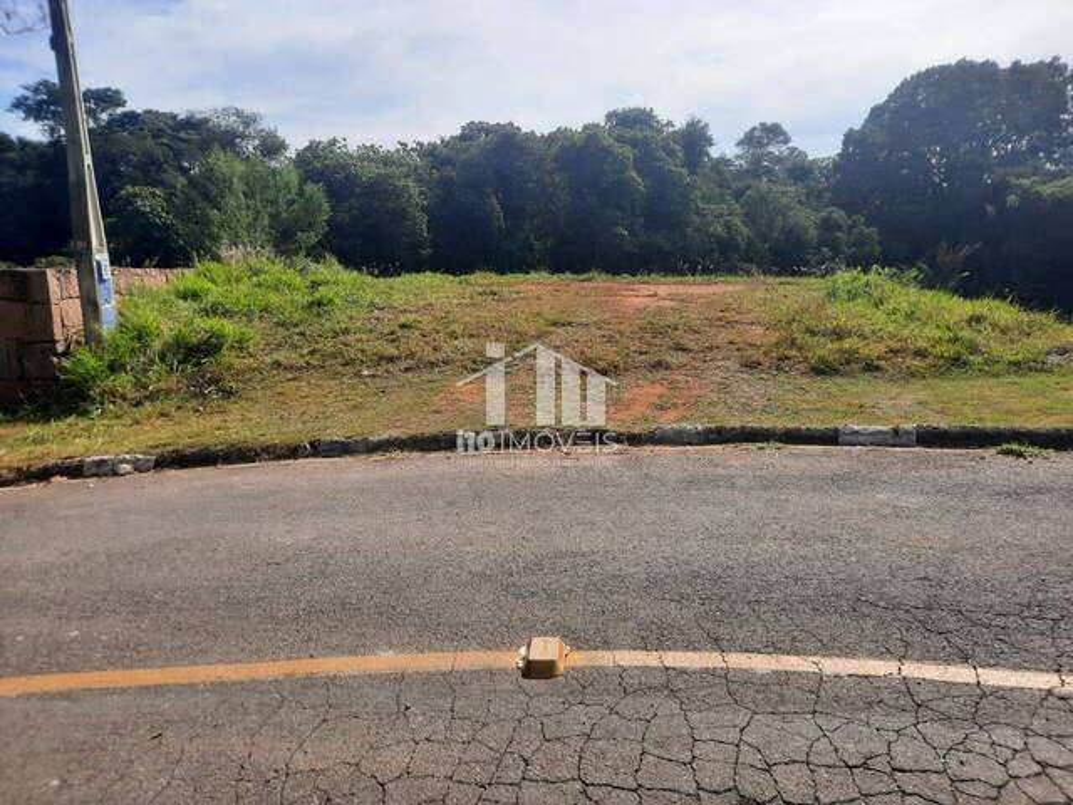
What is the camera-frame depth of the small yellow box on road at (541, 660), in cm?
262.6
